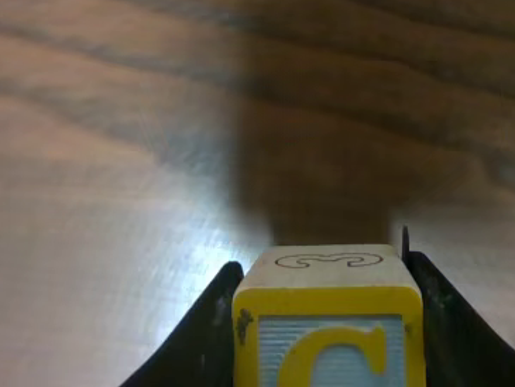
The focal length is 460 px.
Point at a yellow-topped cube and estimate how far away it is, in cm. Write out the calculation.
Location: (326, 297)
Edge pixels: (234, 316), (422, 316)
Size in pixels = 422 − 234 = 188 px
Physical size ≈ 2.9 cm
Depth = focal length × physical size ÷ size in pixels = 460 × 2.9 ÷ 188 = 7.1 cm
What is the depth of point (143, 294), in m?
0.118
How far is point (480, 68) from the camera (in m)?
0.107
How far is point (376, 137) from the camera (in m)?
0.110
